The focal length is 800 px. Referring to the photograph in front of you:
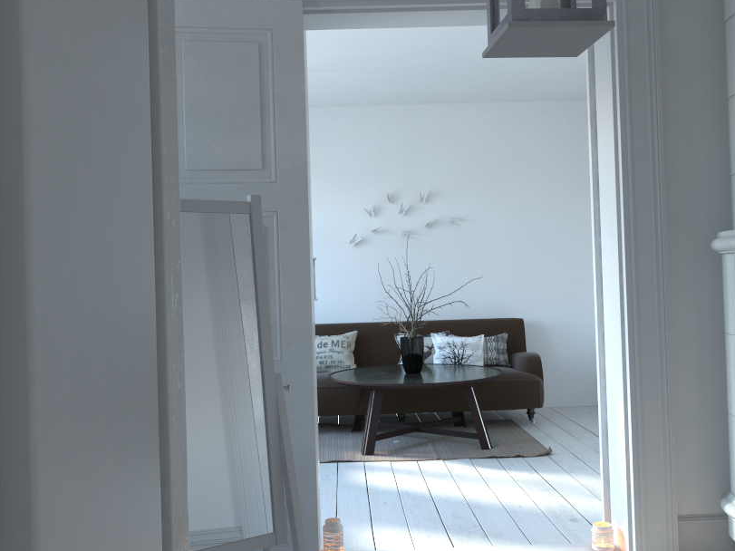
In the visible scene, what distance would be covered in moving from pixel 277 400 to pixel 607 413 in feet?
5.46

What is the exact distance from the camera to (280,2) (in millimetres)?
3239

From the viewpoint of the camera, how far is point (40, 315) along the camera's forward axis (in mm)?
322

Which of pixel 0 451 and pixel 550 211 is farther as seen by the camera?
pixel 550 211

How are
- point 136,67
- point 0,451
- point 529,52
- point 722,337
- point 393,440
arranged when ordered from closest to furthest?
point 0,451 < point 136,67 < point 529,52 < point 722,337 < point 393,440

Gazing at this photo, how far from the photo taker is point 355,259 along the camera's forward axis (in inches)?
288

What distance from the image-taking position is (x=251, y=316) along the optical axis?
262 centimetres

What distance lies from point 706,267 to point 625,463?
2.90 ft

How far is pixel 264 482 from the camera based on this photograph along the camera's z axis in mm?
2575

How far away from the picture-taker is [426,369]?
20.6 ft

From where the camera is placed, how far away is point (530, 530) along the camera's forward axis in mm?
3801

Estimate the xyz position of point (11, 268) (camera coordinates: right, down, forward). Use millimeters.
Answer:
(-139, -3, 311)

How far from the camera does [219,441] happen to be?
2.50 meters

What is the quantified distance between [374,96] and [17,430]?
6.90 metres

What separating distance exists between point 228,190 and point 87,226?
9.36 ft

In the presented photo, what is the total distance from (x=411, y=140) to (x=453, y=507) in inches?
157

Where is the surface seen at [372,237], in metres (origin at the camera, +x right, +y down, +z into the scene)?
(0.04, -0.34, 7.33)

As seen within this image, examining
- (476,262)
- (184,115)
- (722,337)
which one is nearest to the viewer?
(184,115)

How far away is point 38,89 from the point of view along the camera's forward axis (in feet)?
1.07

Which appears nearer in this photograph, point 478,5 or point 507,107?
point 478,5

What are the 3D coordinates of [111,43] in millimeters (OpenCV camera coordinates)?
(-140, -128, 438)

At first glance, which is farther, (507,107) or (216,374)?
(507,107)

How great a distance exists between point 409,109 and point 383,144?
0.40 meters
